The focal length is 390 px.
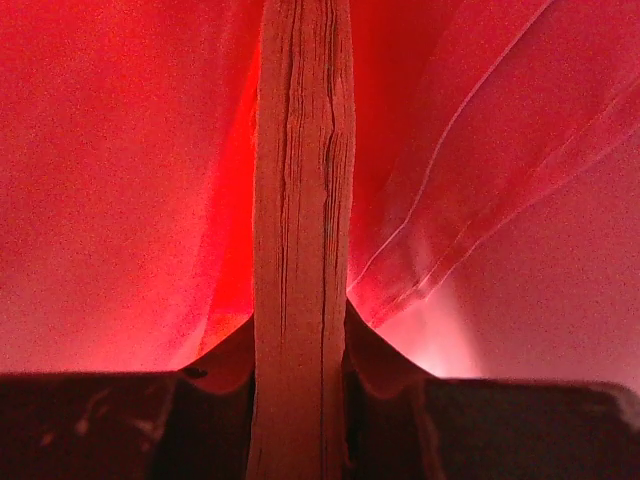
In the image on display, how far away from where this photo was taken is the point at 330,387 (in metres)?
0.078

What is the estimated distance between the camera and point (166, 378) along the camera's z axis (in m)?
0.034

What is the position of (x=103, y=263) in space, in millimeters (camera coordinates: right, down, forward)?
(-100, 9, 179)

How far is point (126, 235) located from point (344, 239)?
0.134m

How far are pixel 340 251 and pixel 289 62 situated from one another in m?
0.037

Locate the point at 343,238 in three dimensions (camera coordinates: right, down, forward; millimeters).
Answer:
(5, -1, 79)

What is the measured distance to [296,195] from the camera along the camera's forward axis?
0.245 ft

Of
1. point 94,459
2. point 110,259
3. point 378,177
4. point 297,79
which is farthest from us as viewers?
point 110,259

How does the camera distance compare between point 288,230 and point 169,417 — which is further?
point 288,230

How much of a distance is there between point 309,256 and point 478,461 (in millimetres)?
50

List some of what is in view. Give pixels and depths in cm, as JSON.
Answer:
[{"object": "book", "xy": [300, 180], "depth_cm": 7.5}]

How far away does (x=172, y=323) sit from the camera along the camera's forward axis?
0.634ft

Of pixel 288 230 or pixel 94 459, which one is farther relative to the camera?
pixel 288 230

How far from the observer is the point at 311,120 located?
0.074 meters

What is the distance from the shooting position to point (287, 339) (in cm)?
7.7

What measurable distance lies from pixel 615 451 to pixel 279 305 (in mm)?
56

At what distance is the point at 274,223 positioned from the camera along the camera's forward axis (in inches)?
2.94

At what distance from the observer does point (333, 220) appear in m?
0.077
